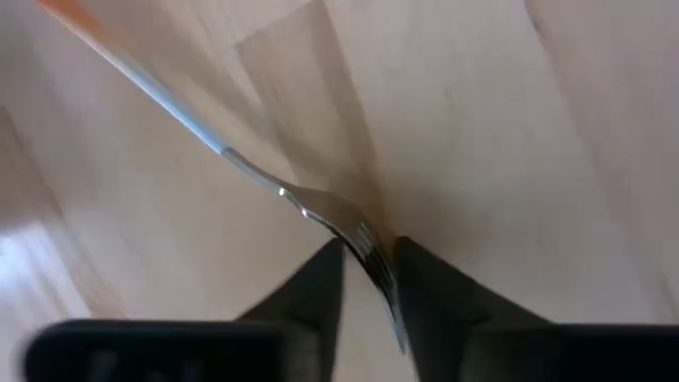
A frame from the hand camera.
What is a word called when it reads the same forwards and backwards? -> A word that reads the same in both directions is called a palindrome.
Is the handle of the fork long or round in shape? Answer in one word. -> Long
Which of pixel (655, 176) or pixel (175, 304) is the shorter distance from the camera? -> pixel (655, 176)
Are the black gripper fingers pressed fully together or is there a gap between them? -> There is a gap between the black gripper fingers.
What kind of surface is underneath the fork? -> The fork is above a light-coloured wooden surface.
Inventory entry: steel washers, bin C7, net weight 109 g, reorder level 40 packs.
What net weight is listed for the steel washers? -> 109 g
